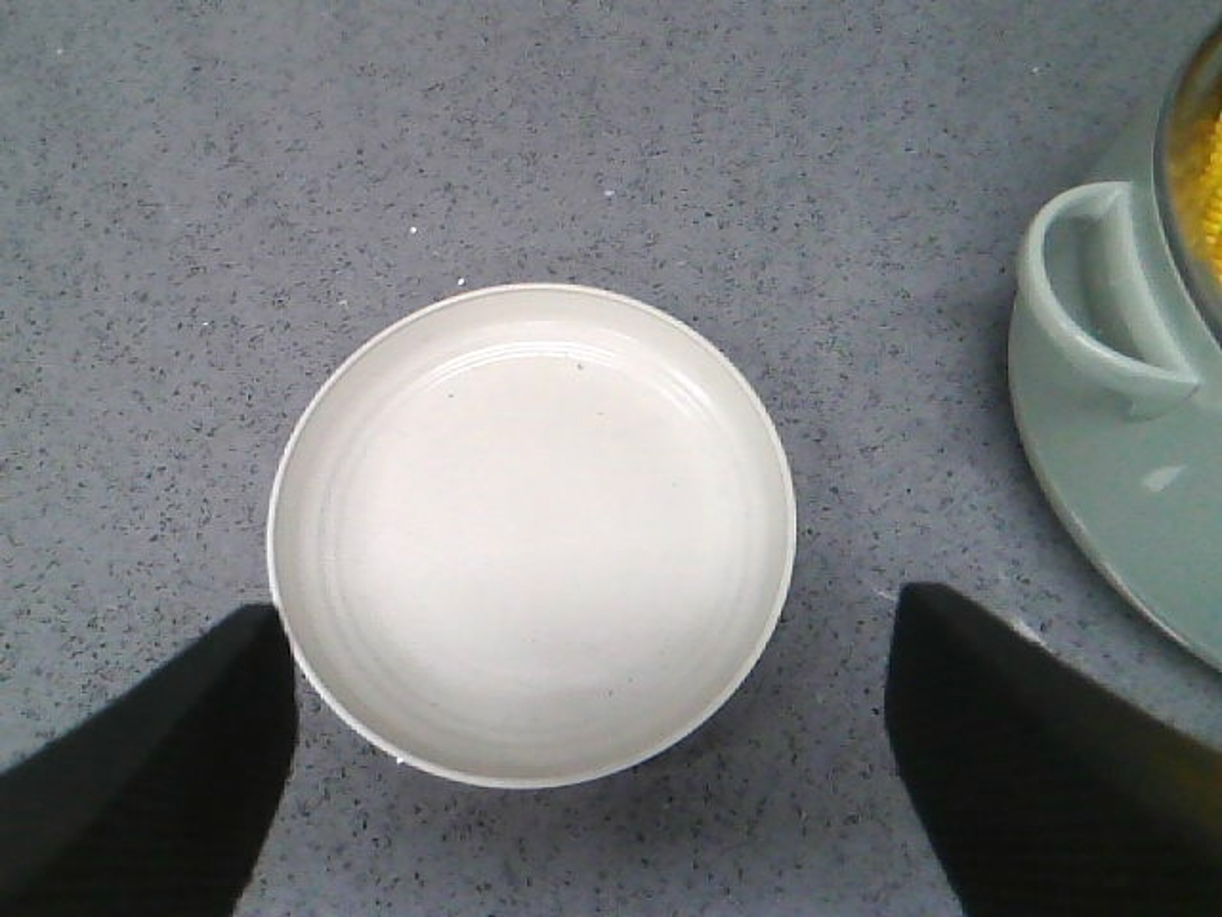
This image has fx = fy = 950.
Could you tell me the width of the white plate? approx. 19.2 centimeters
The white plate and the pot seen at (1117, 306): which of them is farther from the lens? the white plate
